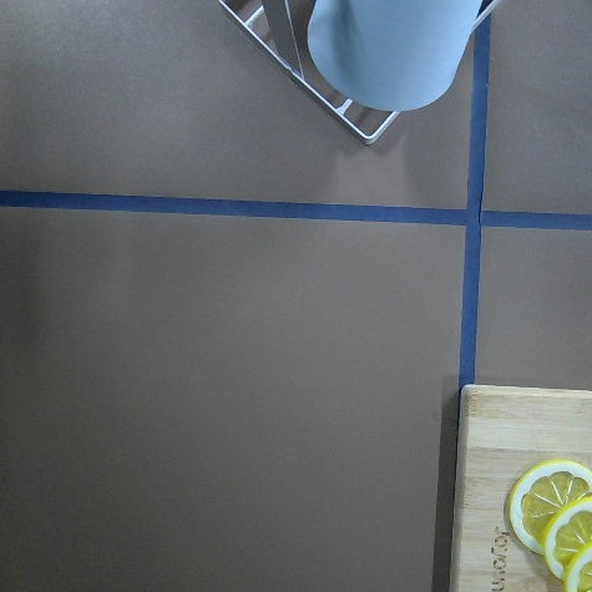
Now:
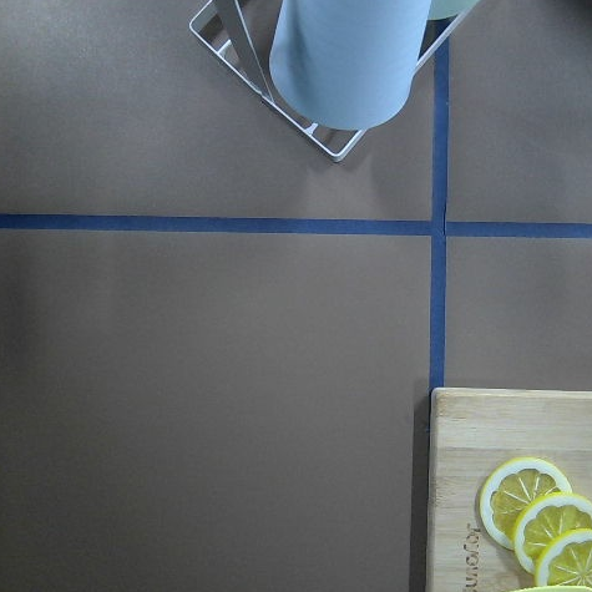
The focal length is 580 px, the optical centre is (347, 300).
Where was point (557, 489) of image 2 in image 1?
[591, 493]
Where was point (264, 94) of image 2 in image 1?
[294, 69]
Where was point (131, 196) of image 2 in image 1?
[150, 175]
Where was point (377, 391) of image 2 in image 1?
[404, 387]
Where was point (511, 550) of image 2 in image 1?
[541, 555]
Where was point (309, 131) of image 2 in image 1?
[341, 111]
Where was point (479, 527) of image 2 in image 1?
[508, 531]
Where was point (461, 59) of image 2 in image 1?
[503, 38]
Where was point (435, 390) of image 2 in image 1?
[465, 388]
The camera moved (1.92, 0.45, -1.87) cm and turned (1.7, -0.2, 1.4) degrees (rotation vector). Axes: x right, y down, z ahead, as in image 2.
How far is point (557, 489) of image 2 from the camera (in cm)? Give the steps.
Match in image 1: (591, 493)
Lens distortion: small
With the camera's turn undone = (591, 493) rotated by (-1.7, 0.2, -1.4) degrees = (601, 506)
Shift in x = 601 - 557 = 44 px
Pixels from centre = 601 - 347 = 254 px
Depth = (focal length * move right - pixels from centre * move ahead) / shift = (580 * 1.92 - 254 * (-1.87)) / 44 = (1113.6 - (-474.98)) / 44 = 1588.58 / 44 = 36.1 cm
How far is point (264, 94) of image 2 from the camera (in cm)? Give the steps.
Match in image 1: (294, 69)
Lens distortion: small
With the camera's turn undone = (294, 69) rotated by (-1.7, 0.2, -1.4) degrees = (291, 90)
Shift in x = 291 - 264 = 27 px
Pixels from centre = 291 - 347 = -56 px
Depth = (focal length * move right - pixels from centre * move ahead) / shift = (580 * 1.92 - (-56) * (-1.87)) / 27 = (1113.6 - 104.72) / 27 = 1008.88 / 27 = 37.4 cm
